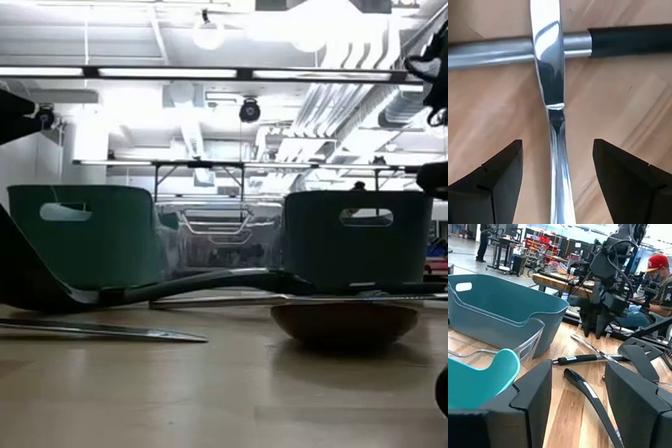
TCP line-up move for the silver knife at pixel [550, 93]: 0.5 cm to the left, 2.1 cm up.
the silver knife at pixel [550, 93] camera distance: 13.1 cm.
